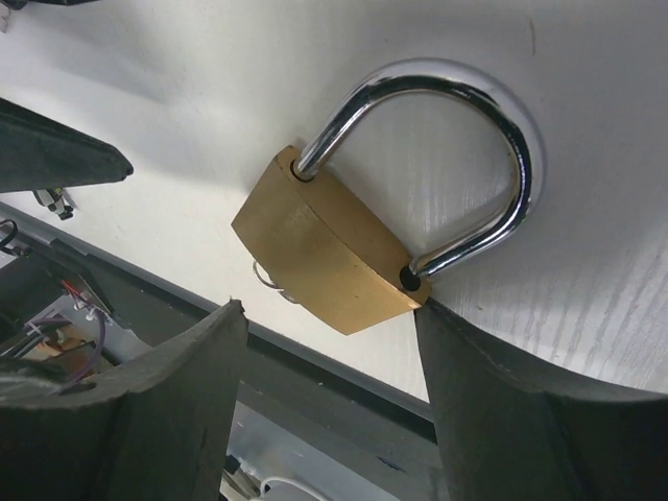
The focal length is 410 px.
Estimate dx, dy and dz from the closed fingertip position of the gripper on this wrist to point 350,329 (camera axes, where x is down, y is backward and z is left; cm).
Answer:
(1.1, -1.0, -0.7)

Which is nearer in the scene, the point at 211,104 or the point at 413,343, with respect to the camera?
the point at 211,104

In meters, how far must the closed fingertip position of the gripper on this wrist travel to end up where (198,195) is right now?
0.088

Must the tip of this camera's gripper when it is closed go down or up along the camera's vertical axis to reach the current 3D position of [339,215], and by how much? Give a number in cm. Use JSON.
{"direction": "up", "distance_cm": 3.0}

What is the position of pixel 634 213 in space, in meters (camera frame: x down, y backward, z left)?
(-0.009, -0.088, -0.065)

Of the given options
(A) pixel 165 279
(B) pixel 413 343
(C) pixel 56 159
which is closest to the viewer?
(C) pixel 56 159

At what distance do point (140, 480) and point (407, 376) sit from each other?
5.62 inches

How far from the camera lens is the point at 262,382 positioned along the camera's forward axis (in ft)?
1.064

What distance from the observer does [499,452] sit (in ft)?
0.246

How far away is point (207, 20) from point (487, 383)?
122 millimetres

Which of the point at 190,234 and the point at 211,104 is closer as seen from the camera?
the point at 211,104

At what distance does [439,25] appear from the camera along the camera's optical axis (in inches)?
3.34

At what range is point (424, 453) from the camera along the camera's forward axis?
0.237 metres

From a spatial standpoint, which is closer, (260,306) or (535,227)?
(535,227)

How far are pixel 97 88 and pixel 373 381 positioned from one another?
0.640ft

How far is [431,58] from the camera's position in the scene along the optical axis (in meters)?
0.090

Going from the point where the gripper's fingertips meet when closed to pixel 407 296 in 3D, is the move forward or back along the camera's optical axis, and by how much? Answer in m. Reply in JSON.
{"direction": "back", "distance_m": 0.019}

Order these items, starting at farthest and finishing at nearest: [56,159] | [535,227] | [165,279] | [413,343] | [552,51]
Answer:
1. [165,279]
2. [413,343]
3. [56,159]
4. [535,227]
5. [552,51]

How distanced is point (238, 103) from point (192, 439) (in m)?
0.101

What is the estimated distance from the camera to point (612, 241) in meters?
0.095

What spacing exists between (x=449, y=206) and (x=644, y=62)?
53 mm

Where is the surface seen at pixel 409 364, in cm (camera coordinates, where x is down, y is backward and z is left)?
(5.0, -18.6, -3.4)

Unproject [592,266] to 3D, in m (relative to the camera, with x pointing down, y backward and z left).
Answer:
(0.003, -0.102, -0.065)

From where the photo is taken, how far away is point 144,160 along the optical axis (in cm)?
19.6

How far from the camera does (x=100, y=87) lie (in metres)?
0.175

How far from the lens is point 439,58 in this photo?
0.293ft
